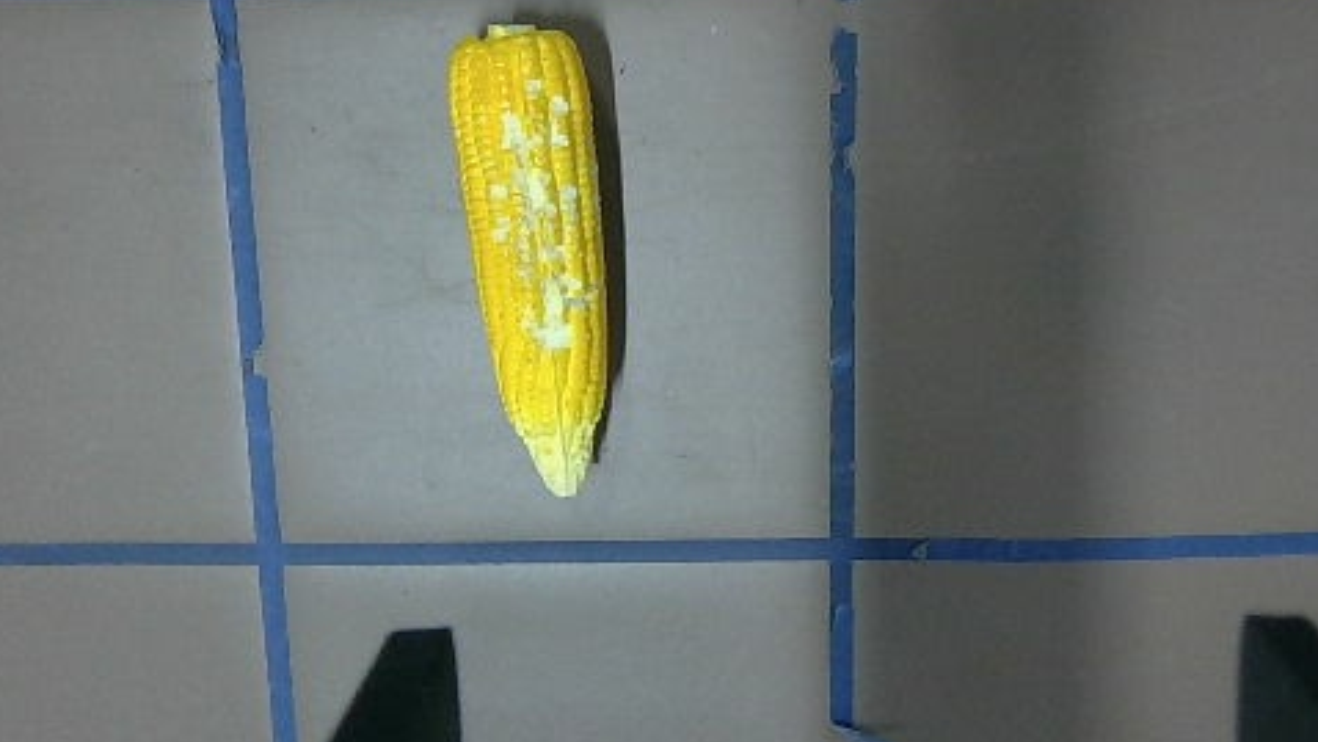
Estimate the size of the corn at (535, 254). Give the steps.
Real size ≈ 18.1 cm
Endpoints: (513, 26), (560, 496)
Size in pixels = √((560 - 513)² + (496 - 26)²) = 472 px
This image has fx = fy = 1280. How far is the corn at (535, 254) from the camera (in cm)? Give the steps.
Distance = focal length × real size / size in pixels = 1280 × 18.1 / 472 = 49.1 cm
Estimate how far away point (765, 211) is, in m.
0.50
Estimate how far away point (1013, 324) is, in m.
0.51
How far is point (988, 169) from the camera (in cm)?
49.8
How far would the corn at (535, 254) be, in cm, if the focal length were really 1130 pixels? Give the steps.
Distance = focal length × real size / size in pixels = 1130 × 18.1 / 472 = 43.3 cm
